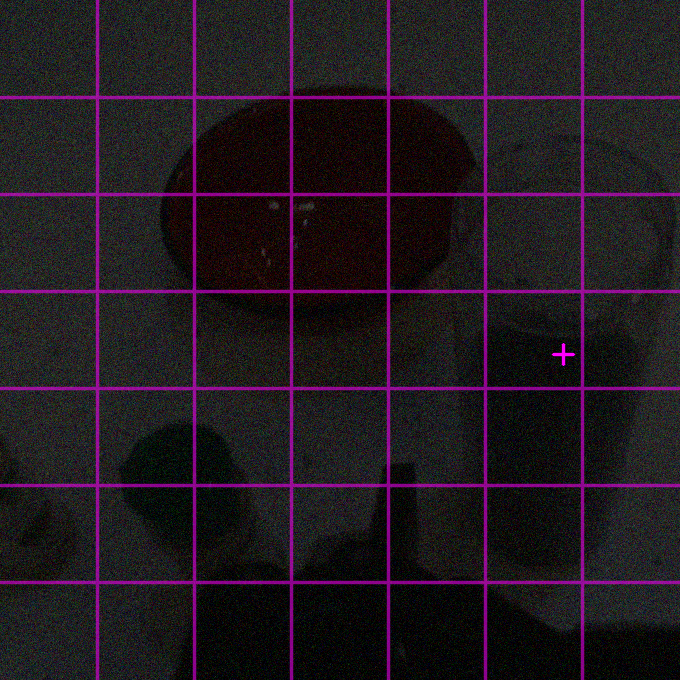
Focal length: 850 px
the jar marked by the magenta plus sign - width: 6cm
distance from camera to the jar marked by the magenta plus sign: 23cm
